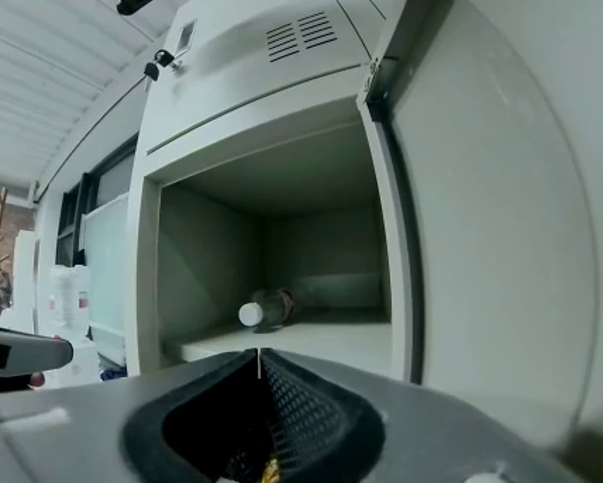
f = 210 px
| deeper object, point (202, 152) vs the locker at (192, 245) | The locker at (192, 245). |
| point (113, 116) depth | 120 cm. |
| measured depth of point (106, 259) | 138 cm. |
